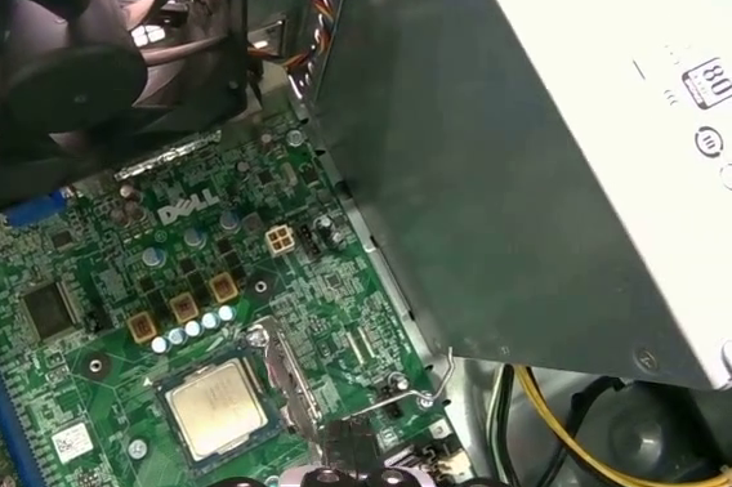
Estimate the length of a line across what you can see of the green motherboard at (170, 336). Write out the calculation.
Real size ≈ 16.0 cm
Edges: (9, 398), (370, 261)
Size in pixels = √((370 - 9)² + (398 - 261)²) = 386 px
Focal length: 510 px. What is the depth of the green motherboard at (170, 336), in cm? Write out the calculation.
Distance = focal length · real size / size in pixels = 510 · 16.0 / 386 = 21.1 cm
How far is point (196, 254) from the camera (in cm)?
22.2
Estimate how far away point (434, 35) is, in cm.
12.5
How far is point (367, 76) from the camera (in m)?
0.171
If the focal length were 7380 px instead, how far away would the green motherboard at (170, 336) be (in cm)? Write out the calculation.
Distance = focal length · real size / size in pixels = 7380 · 16.0 / 386 = 305.9 cm
